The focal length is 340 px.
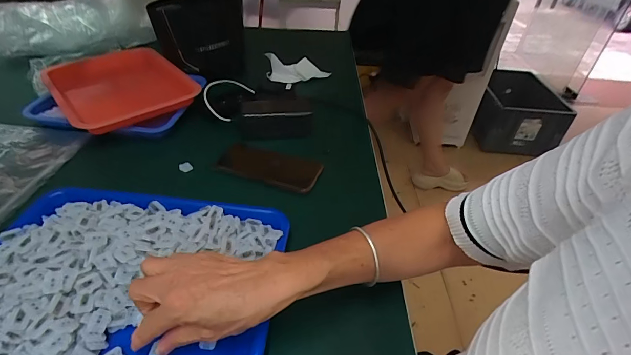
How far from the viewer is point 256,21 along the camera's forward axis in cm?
234.0

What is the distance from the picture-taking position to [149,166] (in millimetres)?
542

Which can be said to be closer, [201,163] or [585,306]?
[585,306]

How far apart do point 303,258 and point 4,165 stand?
1.695ft

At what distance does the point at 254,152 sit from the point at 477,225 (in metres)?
0.382

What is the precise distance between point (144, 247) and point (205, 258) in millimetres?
93

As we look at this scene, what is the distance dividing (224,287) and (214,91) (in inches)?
19.22

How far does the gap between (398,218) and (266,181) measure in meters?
0.237

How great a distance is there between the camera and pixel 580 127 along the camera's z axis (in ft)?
7.085

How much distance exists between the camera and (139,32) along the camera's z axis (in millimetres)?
949

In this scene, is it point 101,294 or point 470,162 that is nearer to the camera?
point 101,294

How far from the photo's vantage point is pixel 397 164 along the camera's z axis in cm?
170.5

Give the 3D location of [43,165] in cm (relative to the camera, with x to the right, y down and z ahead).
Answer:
(-42.5, -1.8, 52.4)

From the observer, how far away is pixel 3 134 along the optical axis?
588mm

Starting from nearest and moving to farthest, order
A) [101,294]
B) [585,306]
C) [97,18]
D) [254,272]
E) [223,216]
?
[585,306] → [254,272] → [101,294] → [223,216] → [97,18]

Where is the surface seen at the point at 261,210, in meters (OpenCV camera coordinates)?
(-0.071, 0.044, 0.447)

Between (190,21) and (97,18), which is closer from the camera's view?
(190,21)

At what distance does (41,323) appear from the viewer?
0.309m

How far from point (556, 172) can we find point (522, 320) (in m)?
0.110

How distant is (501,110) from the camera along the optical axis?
171.9 centimetres

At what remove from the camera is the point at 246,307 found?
0.285 metres

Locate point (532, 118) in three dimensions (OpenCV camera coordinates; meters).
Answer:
(1.082, -0.292, 1.728)

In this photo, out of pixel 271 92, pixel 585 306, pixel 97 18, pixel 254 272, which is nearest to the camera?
pixel 585 306
